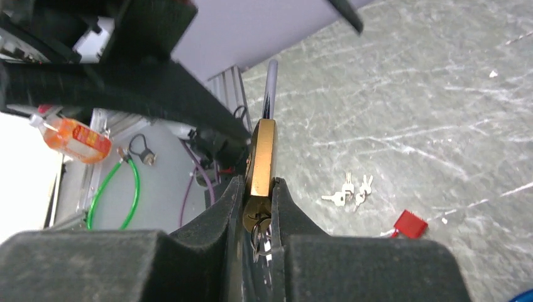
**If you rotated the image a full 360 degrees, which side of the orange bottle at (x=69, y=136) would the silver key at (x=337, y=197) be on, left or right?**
Right.

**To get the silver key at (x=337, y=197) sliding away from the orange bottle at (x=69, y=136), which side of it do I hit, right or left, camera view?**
Left.

